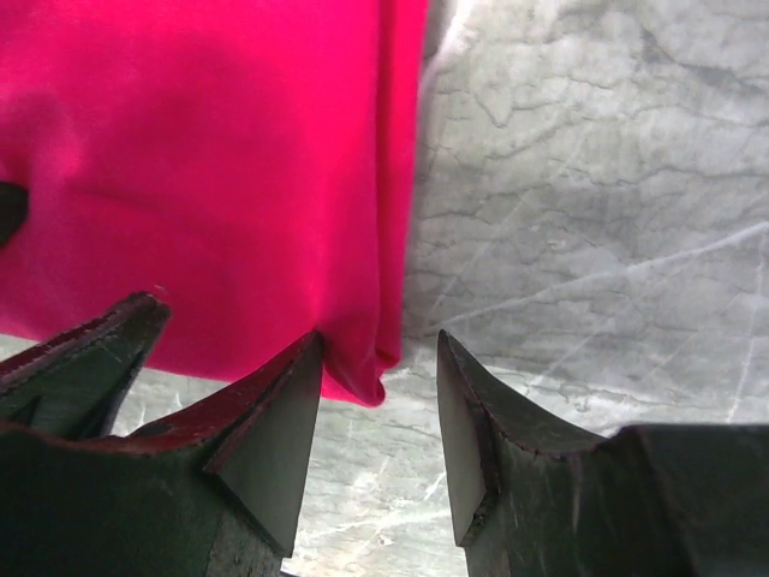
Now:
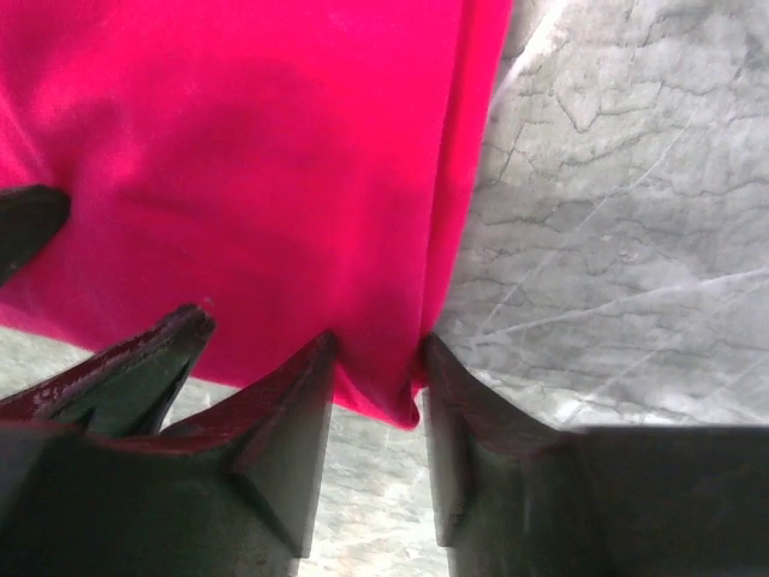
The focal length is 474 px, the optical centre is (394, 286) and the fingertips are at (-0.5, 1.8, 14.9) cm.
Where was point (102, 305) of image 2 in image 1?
[63, 300]
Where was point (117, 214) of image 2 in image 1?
[69, 208]
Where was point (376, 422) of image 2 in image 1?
[339, 413]
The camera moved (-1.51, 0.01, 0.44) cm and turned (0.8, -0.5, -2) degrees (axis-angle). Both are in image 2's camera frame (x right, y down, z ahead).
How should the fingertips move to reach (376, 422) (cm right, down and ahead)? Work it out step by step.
In image 1: (339, 413)
Lens distortion: small
Without the rotation = (339, 413) rotated by (-0.8, 0.5, 2) degrees = (338, 418)
Parallax in x = 338 - 376 = -38 px
Pixels from centre = 338 - 394 = -56 px
Depth = (focal length × move right - pixels from centre × move ahead) / parallax = (474 × (-1.51) - (-56) × 0.44) / (-38) = (-715.74 - (-24.64)) / (-38) = -691.1 / (-38) = 18.2 cm
Right of the camera = (x - centre x) × depth / focal length = (376 - 394) × 18.2 / 474 = -0.7 cm
Down from the camera = (y - centre y) × depth / focal length = (422 - 286) × 18.2 / 474 = 5.2 cm
From the fingertips = (right, down, depth) - fingertips = (-0.7, 5.2, 18.2) - (-0.5, 1.8, 14.9) = (-0.2, 3.4, 3.3) cm
Between the fingers? no
